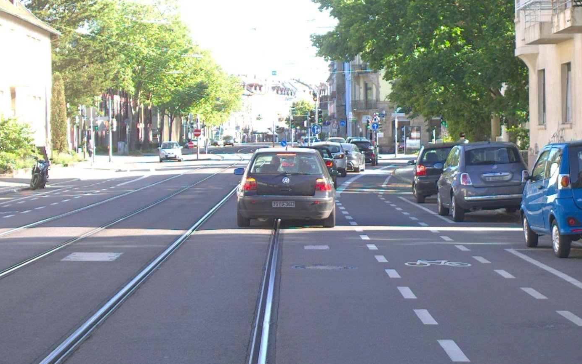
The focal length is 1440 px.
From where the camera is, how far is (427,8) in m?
43.8

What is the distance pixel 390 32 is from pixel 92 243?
24.0 m

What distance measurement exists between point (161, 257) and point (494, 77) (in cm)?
2485

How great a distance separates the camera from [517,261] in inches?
730

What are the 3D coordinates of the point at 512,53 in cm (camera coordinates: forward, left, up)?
(4157, -640, 368)

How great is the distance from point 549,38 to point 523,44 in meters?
8.56

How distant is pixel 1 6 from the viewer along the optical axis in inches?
2559

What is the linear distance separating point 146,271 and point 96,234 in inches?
260

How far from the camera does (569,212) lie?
18614 millimetres

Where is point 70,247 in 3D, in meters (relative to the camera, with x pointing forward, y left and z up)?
(20.48, 3.12, -0.93)

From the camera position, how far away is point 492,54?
4277cm

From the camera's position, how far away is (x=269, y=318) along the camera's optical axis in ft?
40.9

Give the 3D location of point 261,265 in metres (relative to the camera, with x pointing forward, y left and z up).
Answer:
(17.62, 0.35, -1.01)

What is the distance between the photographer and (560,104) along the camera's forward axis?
127 ft

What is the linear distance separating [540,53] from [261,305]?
2795 cm

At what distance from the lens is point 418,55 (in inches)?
1783

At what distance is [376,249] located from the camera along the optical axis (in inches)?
795

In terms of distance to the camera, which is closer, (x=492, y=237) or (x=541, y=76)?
(x=492, y=237)

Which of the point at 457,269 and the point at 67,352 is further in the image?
the point at 457,269

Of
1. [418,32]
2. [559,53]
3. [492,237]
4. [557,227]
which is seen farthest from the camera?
[418,32]

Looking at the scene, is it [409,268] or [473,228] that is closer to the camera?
[409,268]

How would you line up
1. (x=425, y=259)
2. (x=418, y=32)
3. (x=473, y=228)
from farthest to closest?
(x=418, y=32), (x=473, y=228), (x=425, y=259)

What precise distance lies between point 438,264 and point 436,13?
88.2 feet
